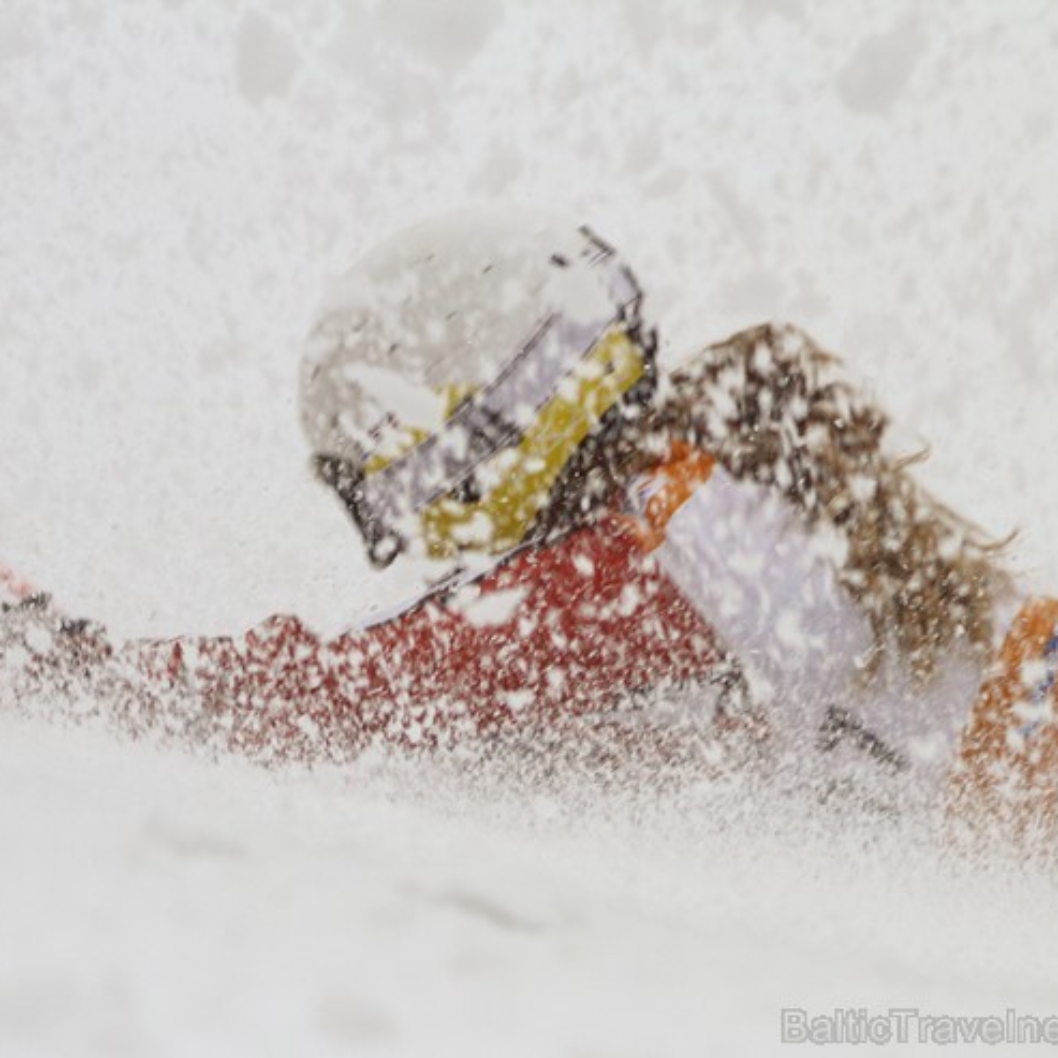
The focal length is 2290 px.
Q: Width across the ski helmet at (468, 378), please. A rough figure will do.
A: 23 cm.
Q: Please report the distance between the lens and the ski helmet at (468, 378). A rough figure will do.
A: 141 cm.
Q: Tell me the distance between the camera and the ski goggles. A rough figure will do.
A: 141 cm.
